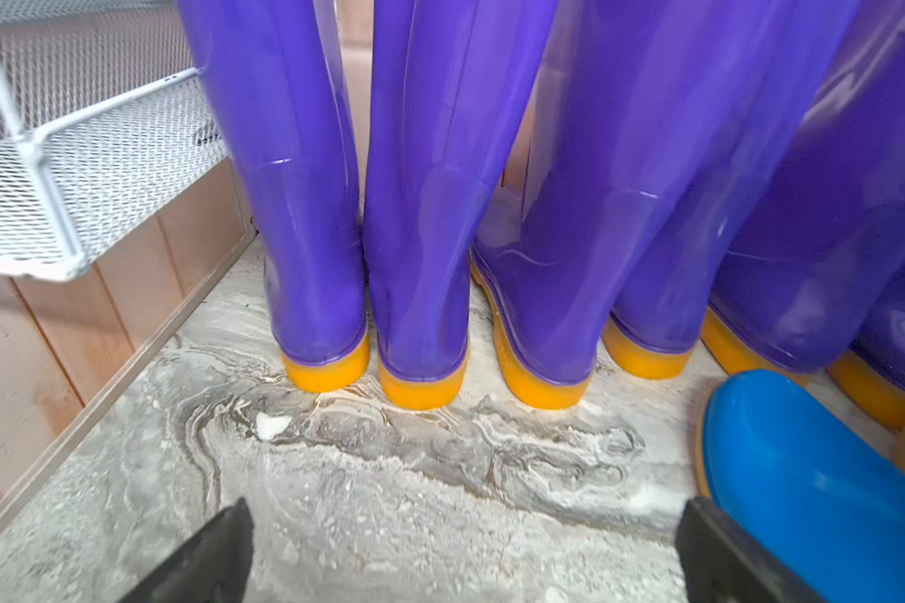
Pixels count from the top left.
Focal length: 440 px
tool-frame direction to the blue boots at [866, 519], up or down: down
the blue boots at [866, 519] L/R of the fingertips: right
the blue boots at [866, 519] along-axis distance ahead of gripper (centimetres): 6.6
